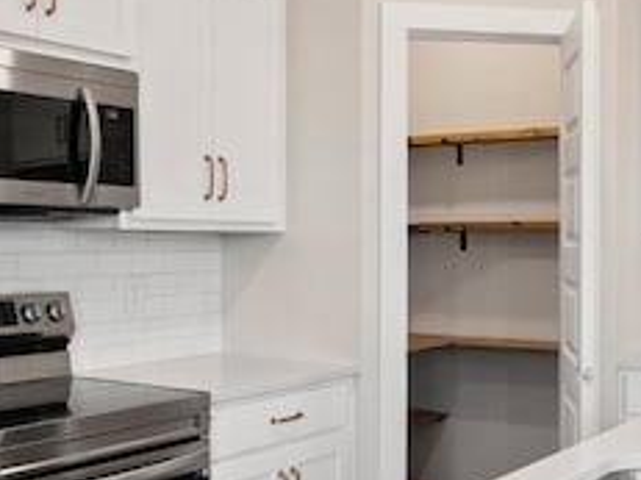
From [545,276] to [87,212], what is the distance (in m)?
2.30

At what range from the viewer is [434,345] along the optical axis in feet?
14.4

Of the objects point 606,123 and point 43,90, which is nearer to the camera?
point 43,90

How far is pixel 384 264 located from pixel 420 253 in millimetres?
1378

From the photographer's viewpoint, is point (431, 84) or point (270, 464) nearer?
point (270, 464)

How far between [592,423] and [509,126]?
175 centimetres

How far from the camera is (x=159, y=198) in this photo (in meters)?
3.17

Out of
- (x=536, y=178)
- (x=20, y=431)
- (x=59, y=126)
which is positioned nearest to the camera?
(x=20, y=431)

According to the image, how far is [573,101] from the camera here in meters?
3.41

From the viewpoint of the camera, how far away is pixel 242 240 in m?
3.78

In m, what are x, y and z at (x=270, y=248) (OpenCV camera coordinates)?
(-0.17, 0.03, 3.71)

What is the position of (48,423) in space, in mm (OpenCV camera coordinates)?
(-616, 417, 2391)

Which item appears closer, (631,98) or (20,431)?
(20,431)

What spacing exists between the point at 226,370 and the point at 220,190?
0.58m

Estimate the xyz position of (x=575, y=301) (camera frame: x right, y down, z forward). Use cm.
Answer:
(83, 20, 336)

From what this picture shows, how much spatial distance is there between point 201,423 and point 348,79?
133cm

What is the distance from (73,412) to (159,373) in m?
0.75

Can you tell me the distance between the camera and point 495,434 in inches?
184

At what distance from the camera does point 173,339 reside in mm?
3630

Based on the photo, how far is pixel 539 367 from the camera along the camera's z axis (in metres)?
4.61

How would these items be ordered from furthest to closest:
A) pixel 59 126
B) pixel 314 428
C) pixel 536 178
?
pixel 536 178 > pixel 314 428 > pixel 59 126

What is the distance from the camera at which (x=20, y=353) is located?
3.01 meters

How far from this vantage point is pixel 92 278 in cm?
332
